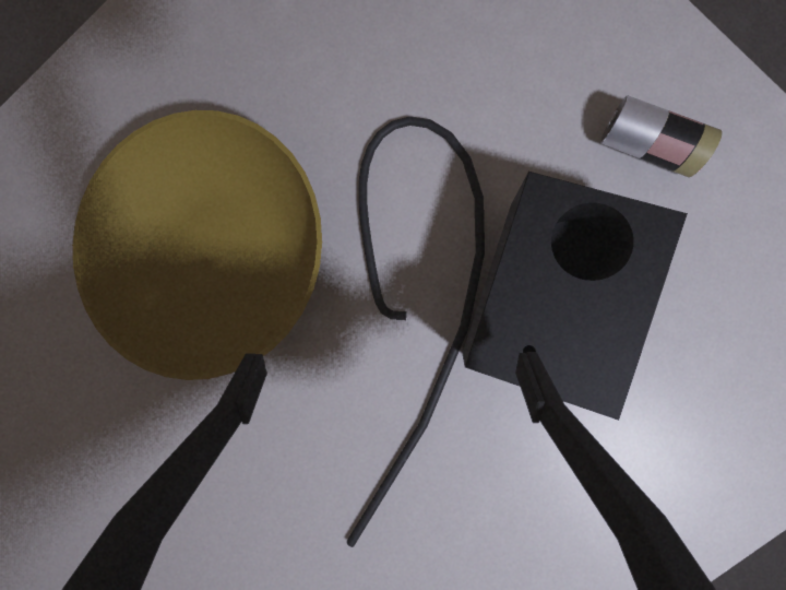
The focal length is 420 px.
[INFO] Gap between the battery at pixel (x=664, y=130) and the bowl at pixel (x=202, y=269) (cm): 16.0 cm
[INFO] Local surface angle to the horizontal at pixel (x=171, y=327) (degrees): 37 degrees
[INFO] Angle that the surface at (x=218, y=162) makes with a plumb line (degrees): 54 degrees
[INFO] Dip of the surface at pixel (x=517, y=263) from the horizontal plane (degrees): 0 degrees
